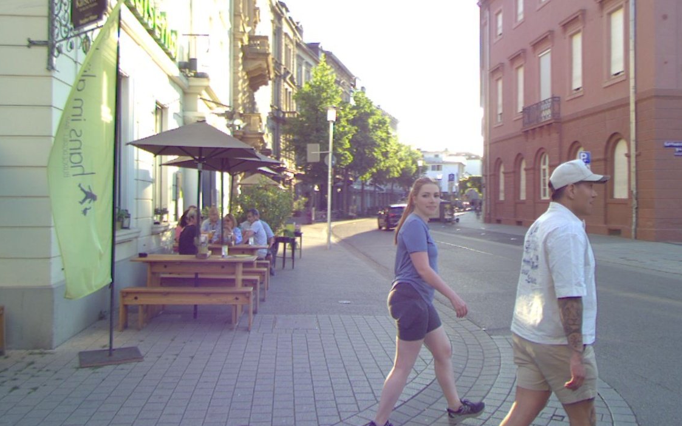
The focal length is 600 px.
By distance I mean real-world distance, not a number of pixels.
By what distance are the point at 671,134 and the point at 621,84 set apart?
3152mm

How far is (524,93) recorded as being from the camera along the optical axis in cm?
3330

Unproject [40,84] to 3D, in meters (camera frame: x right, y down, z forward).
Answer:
(-3.04, -1.26, 6.07)

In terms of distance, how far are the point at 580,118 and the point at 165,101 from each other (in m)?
20.5

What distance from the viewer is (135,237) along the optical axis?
951 cm

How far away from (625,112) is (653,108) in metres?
1.81

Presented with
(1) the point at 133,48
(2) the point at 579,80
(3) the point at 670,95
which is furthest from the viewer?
(2) the point at 579,80

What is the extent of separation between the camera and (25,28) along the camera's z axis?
6063mm

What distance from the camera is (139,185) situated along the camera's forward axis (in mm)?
9641

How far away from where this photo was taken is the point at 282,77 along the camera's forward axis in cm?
5024

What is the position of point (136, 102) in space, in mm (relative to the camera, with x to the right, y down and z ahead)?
(-3248, -1692, 9509)

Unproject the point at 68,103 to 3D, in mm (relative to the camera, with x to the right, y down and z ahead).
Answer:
(-2285, -888, 5025)

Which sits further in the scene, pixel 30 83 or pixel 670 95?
pixel 670 95

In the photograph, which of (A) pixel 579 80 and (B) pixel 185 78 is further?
(A) pixel 579 80

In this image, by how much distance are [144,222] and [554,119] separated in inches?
906

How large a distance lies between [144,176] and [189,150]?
2.08 m

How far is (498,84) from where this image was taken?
37179 mm

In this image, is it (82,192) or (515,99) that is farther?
(515,99)

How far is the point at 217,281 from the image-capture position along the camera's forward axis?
8325mm

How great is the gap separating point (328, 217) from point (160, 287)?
44.6 m

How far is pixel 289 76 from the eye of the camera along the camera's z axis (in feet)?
175

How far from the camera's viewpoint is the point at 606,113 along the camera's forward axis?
80.1ft

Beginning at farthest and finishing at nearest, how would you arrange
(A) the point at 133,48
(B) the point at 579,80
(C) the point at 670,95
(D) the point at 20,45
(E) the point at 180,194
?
1. (B) the point at 579,80
2. (C) the point at 670,95
3. (E) the point at 180,194
4. (A) the point at 133,48
5. (D) the point at 20,45
